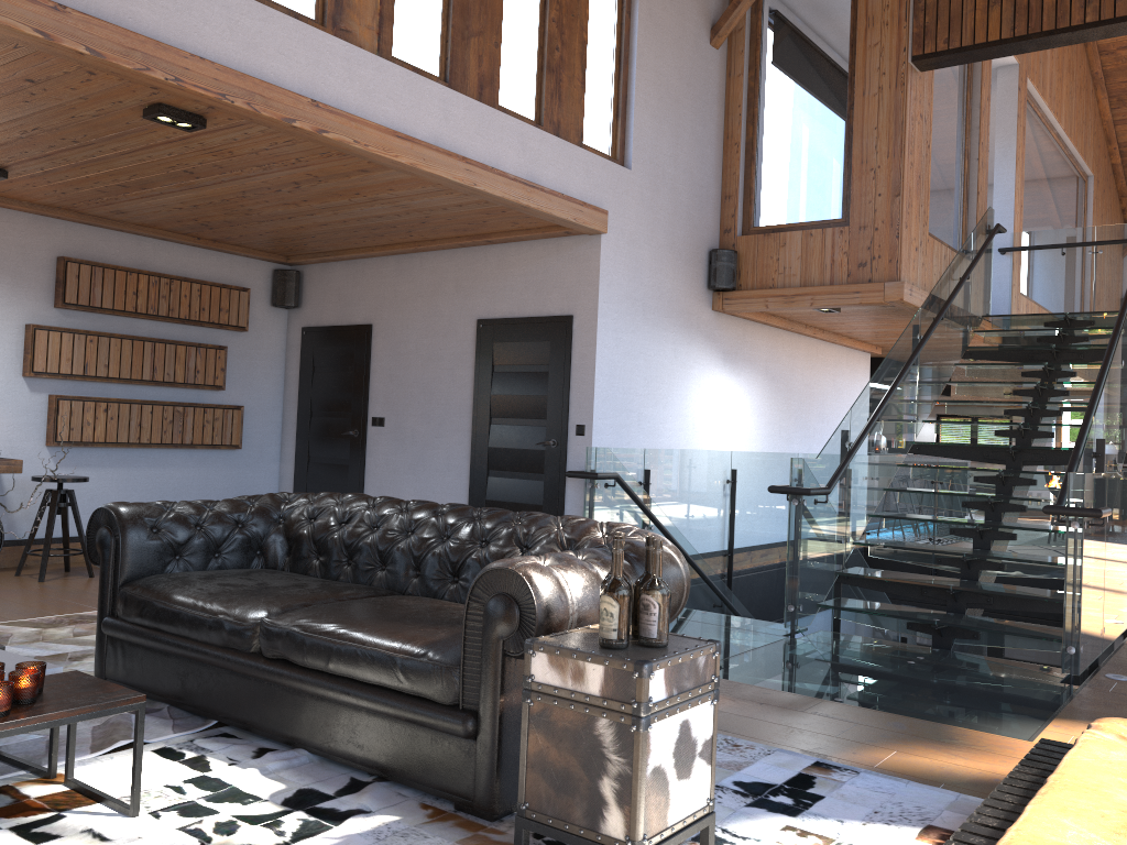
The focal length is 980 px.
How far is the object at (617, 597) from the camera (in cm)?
261.6
